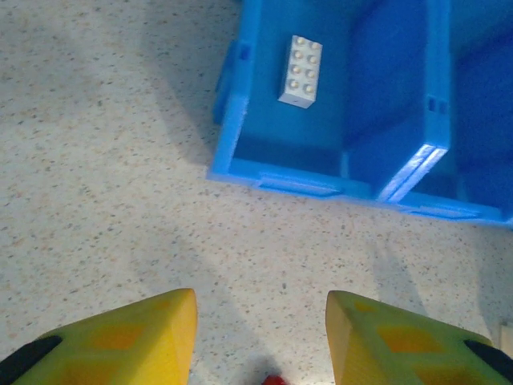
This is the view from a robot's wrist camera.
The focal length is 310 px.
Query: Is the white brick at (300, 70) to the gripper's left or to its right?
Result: right
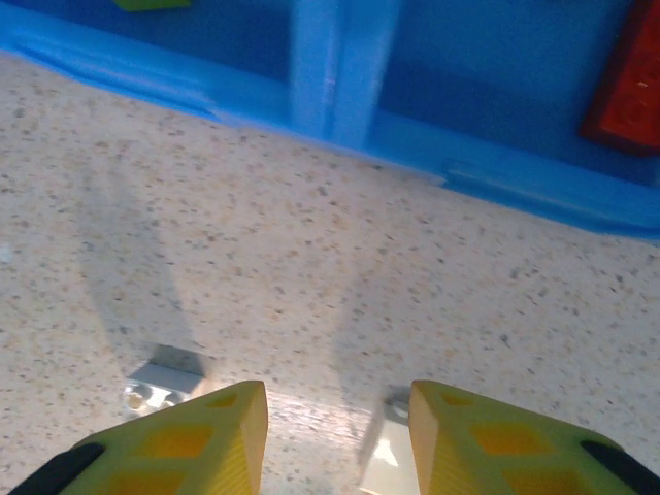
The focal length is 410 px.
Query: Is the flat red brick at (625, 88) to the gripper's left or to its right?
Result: right
